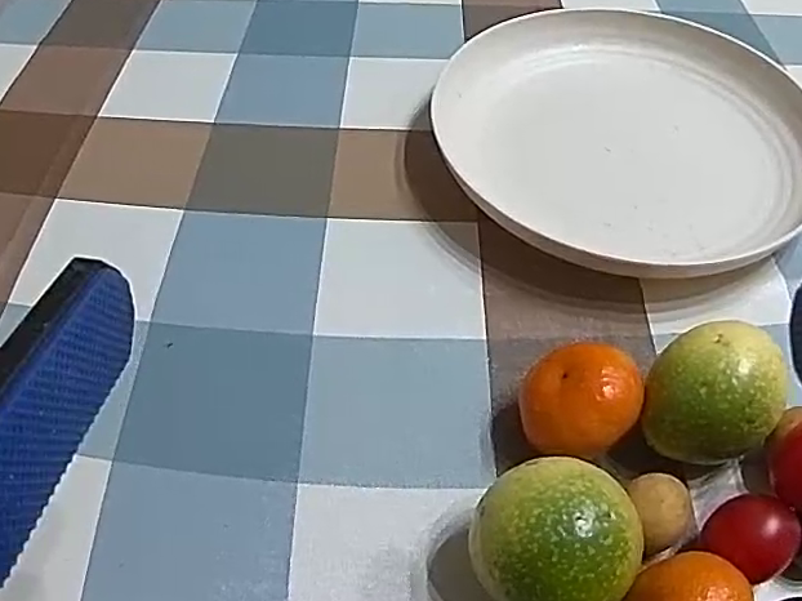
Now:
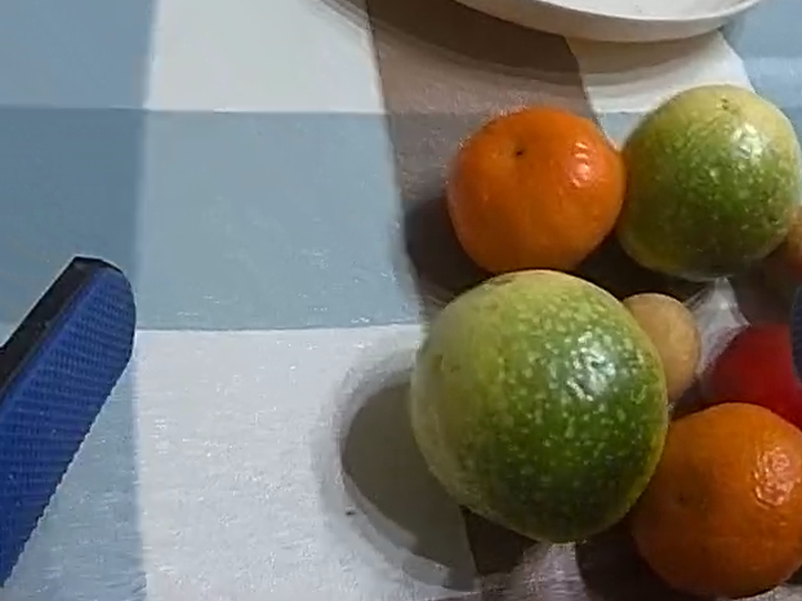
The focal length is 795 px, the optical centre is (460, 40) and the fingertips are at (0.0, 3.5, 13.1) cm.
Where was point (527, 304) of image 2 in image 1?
[539, 478]
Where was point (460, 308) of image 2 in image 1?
[502, 479]
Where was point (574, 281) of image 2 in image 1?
[581, 465]
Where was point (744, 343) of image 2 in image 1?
[726, 508]
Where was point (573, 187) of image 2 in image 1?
[596, 401]
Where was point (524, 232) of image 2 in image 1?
[561, 431]
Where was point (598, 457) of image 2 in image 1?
[575, 574]
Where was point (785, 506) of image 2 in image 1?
out of view
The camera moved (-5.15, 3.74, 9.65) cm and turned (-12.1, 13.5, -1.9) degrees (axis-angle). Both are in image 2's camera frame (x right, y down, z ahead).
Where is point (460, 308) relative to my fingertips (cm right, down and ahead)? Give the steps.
Match in image 1: (502, 479)
Lens distortion: large, but it has little effect on this depth
With the camera's turn undone = (502, 479) rotated by (12.1, -13.5, 1.9) degrees = (306, 283)
Disparity in x = 306 - 460 = -154 px
Pixels from centre = 306 - 460 = -154 px
Depth = (focal length · move right - pixels from centre · move ahead) / disparity = (795 · (-5.15) - (-154) · 9.65) / (-154) = (-4094.25 - (-1486.1)) / (-154) = -2608.15 / (-154) = 16.9 cm
Right of the camera ≈ 0.0 cm
Down from the camera ≈ 5.9 cm
Offset = (right, down, depth) - fingertips = (0.0, 5.9, 16.9) - (0.0, 3.5, 13.1) = (0.0, 2.4, 3.8) cm
If I closed now, would that point be between the fingertips? no
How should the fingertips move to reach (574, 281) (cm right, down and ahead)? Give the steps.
Match in image 1: (581, 465)
Lens distortion: large, but it has little effect on this depth
With the camera's turn undone = (581, 465) rotated by (12.1, -13.5, 1.9) degrees = (380, 267)
Disparity in x = 380 - 574 = -194 px
Pixels from centre = 380 - 460 = -80 px
Depth = (focal length · move right - pixels from centre · move ahead) / disparity = (795 · (-5.15) - (-80) · 9.65) / (-194) = (-4094.25 - (-772)) / (-194) = -3322.25 / (-194) = 17.1 cm
Right of the camera ≈ 2.5 cm
Down from the camera ≈ 5.4 cm
Offset = (right, down, depth) - fingertips = (2.5, 5.4, 17.1) - (0.0, 3.5, 13.1) = (2.5, 1.9, 4.0) cm
If I closed now, would that point be between the fingertips? no
